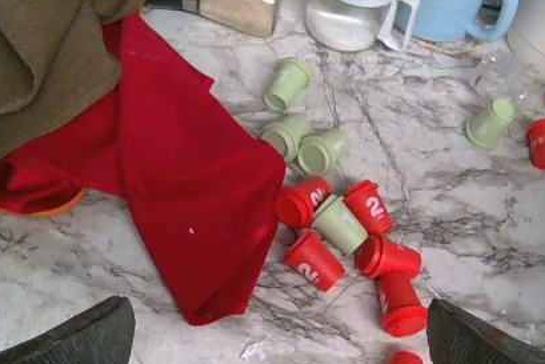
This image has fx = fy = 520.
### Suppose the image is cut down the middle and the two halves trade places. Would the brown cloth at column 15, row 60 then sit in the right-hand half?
yes

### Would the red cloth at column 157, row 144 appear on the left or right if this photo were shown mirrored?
right

